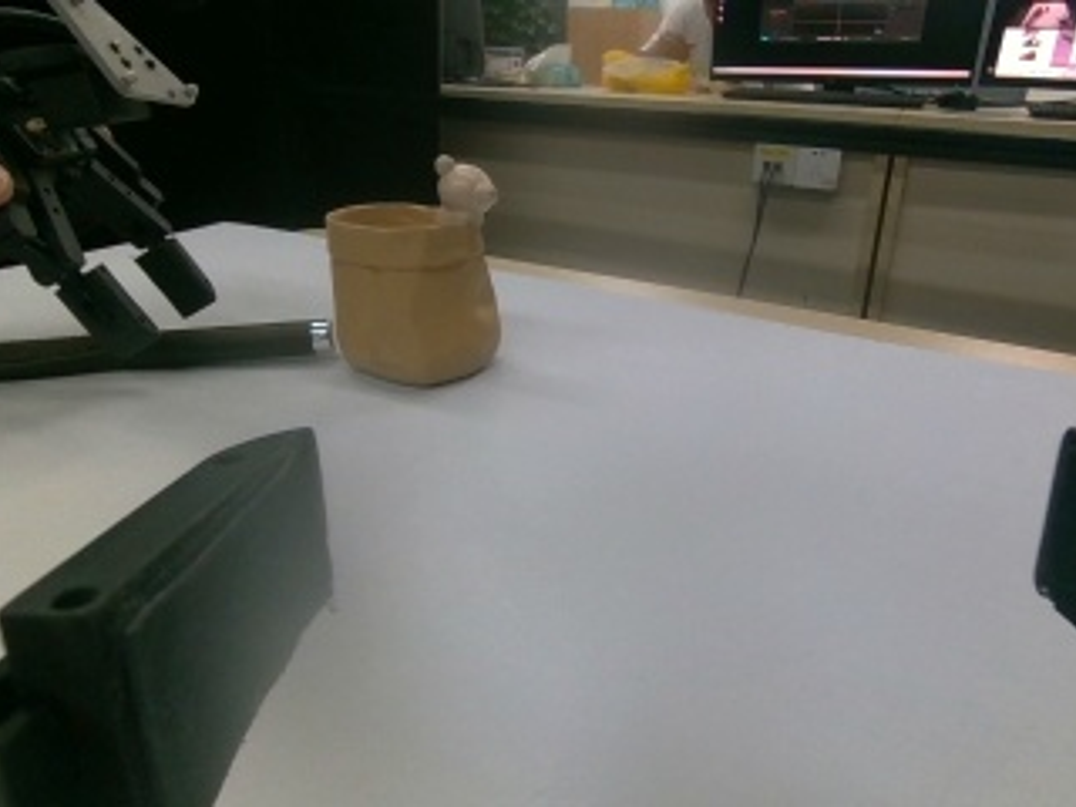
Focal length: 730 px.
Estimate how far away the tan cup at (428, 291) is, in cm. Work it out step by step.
Real span ≈ 7.4 cm
Endpoints: (337, 301), (487, 285)
Span in pixels = √((487 − 337)² + (301 − 285)²) = 151 px
Depth = focal length × real span / span in pixels = 730 × 7.4 / 151 = 35.8 cm
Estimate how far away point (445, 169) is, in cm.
35.3
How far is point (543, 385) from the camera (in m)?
0.368
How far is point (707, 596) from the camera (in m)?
0.228
